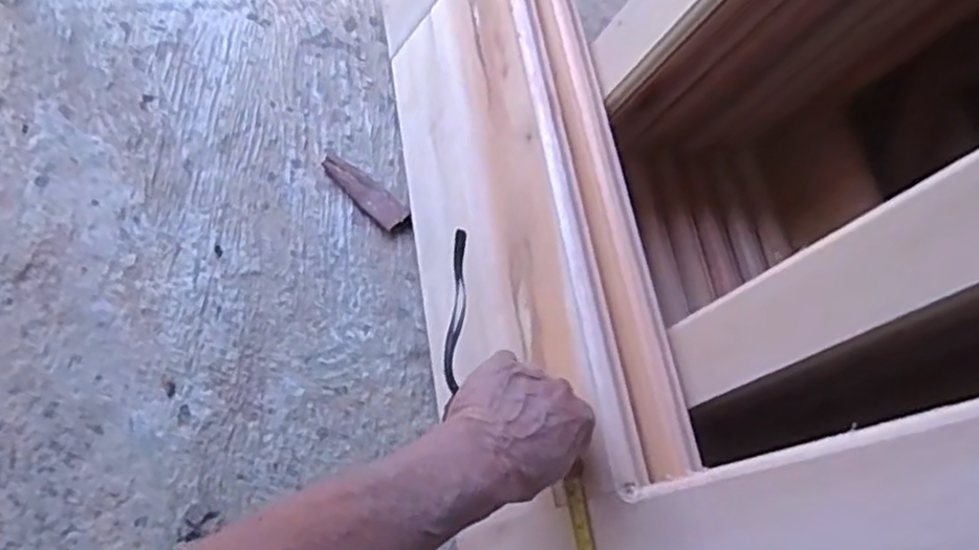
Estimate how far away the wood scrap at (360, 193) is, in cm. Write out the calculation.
Edge pixels: (324, 157), (404, 226)
Physical size ≈ 11.9 cm
Apparent size = sqrt((404 - 324)^2 + (226 - 157)^2) = 106 px
Focal length ≈ 740 px
Distance from the camera = focal length * physical size / apparent size = 740 * 11.9 / 106 = 83.1 cm
